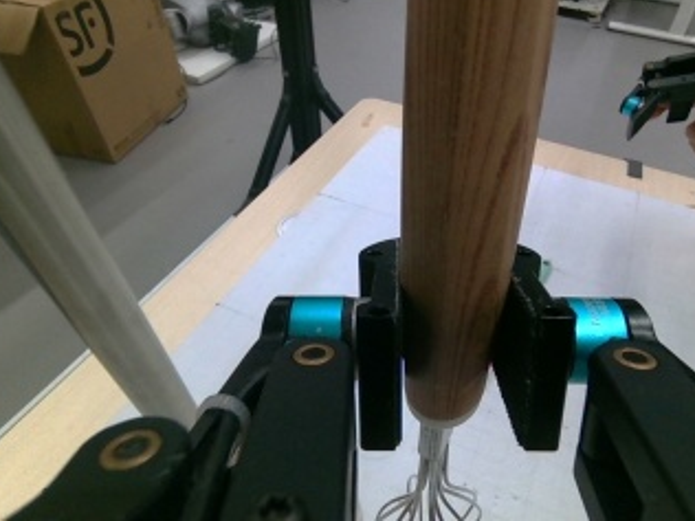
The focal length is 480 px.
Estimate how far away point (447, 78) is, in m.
0.06
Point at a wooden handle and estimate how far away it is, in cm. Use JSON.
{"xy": [480, 34], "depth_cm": 6.1}
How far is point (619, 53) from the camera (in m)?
2.48
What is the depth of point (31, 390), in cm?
108.3
